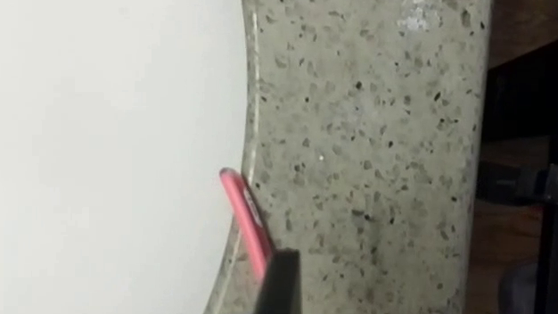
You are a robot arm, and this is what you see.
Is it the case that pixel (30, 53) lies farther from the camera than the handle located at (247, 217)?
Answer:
Yes
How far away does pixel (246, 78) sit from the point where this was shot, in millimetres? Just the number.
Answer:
270
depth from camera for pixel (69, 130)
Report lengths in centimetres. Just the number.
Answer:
31
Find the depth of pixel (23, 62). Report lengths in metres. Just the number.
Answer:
0.31
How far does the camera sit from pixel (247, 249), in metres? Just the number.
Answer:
0.26
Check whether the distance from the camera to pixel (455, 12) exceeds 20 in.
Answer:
No
